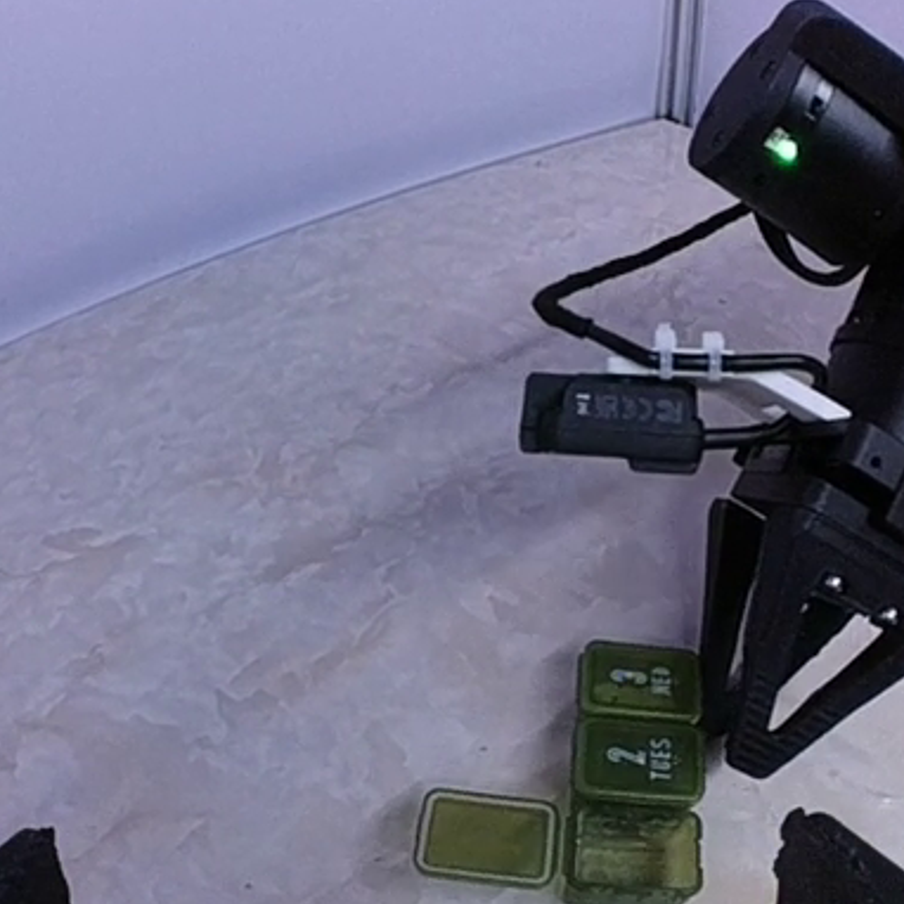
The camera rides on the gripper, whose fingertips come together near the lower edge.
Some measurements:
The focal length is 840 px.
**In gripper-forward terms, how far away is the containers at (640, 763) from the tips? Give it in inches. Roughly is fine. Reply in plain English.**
The containers at (640, 763) lies ahead of the gripper tips, along the gripper axis, by 4in.

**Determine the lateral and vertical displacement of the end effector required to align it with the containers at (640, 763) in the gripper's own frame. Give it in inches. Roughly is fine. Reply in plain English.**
To line the gripper up with the containers at (640, 763) in its own frame, it should move 3in to the right and 4in down.

